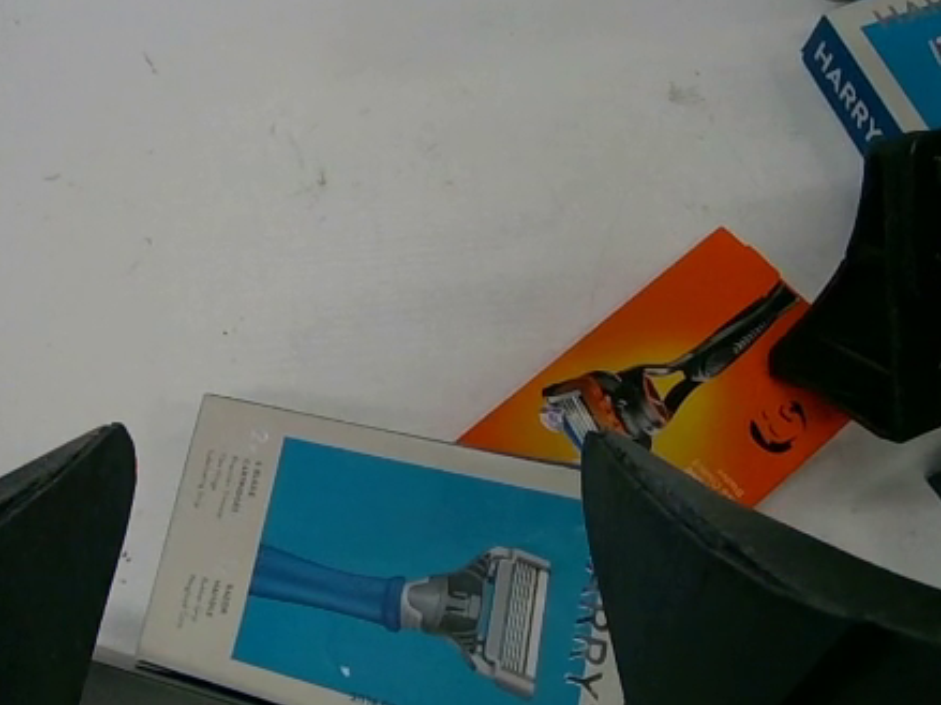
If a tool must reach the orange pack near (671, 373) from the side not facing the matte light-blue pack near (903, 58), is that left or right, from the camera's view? left
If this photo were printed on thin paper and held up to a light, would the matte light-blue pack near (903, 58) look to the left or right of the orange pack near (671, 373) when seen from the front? right
